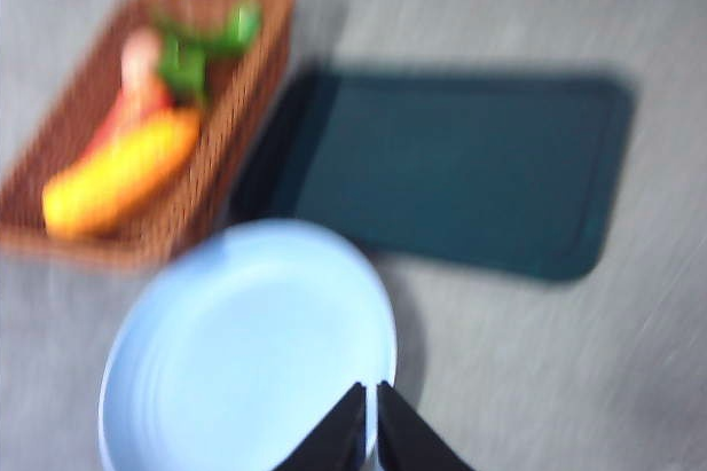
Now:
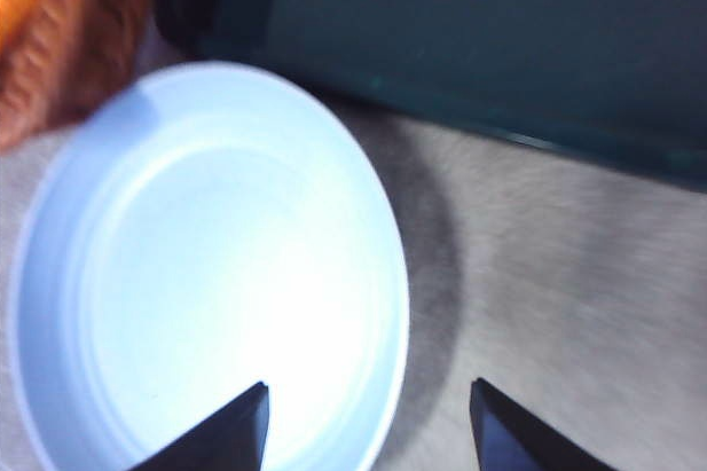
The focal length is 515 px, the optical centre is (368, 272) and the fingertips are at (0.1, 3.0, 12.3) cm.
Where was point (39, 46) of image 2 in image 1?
[176, 205]
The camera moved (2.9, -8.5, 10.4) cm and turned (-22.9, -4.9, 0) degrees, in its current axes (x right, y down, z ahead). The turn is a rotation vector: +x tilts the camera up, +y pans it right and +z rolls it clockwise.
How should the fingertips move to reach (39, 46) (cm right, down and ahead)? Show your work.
Same point in image 1: (176, 205)
Lens distortion: small
With the camera's turn undone = (176, 205) rotated by (22.9, 4.9, 0) degrees = (201, -23)
Disparity in x = 201 − 39 = 162 px
Pixels from centre = 201 − 368 = -167 px
Depth = (focal length × move right − pixels from centre × move ahead) / disparity = (515 × 2.9 − (-167) × 10.4) / 162 = (1493.5 − (-1736.8)) / 162 = 3230.3 / 162 = 19.9 cm
Right of the camera = (x − centre x) × depth / focal length = (39 − 368) × 19.9 / 515 = -12.7 cm
Down from the camera = (y − centre y) × depth / focal length = (46 − 272) × 19.9 / 515 = -8.7 cm
From the fingertips = (right, down, depth) − fingertips = (-12.7, -8.7, 19.9) − (0.1, 3.0, 12.3) = (-12.8, -11.7, 7.6) cm
Between the fingers? no
